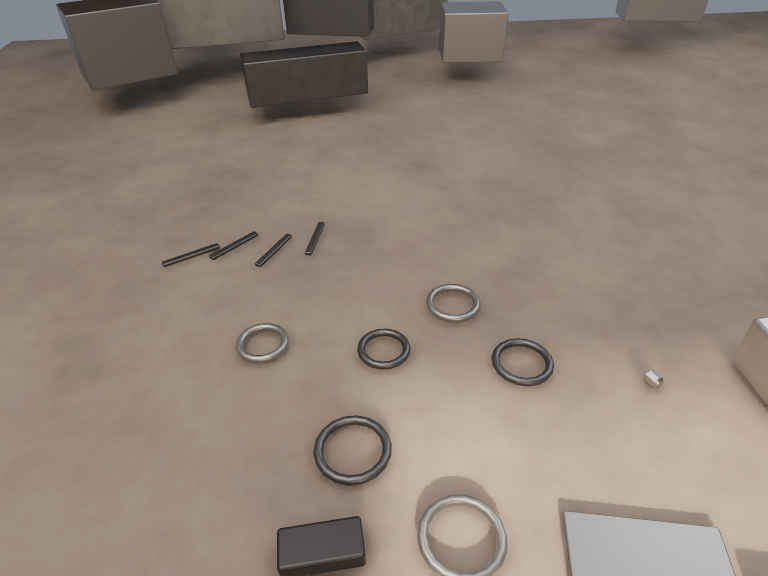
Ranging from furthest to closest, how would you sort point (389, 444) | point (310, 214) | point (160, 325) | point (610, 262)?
point (310, 214), point (610, 262), point (160, 325), point (389, 444)

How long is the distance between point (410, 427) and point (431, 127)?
4.079 feet

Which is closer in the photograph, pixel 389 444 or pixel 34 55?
pixel 389 444

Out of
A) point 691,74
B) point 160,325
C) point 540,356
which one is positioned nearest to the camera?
point 540,356

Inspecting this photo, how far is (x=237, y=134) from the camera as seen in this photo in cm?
184.8

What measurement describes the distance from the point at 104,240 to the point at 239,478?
824 millimetres

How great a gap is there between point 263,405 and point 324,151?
101.3cm

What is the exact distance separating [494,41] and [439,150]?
649mm

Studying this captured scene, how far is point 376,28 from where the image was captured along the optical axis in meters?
2.289

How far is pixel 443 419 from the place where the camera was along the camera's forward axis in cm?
93.3

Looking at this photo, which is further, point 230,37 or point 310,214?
point 230,37

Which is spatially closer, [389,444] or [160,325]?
[389,444]

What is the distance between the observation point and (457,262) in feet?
4.185

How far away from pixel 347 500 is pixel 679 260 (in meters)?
0.959

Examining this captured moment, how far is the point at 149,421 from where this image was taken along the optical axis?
37.00 inches

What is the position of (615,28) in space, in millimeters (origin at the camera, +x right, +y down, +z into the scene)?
(1196, -1340, 2773)

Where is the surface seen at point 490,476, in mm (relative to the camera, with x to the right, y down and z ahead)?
(168, 298, 849)

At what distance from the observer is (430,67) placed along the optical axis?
235.1 cm

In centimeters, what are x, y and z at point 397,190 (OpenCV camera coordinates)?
(3.9, -28.0, 153.9)

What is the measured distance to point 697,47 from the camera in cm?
251.0

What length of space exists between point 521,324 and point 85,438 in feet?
2.746

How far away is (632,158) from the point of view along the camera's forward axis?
1.668 metres

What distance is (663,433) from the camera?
90.5cm
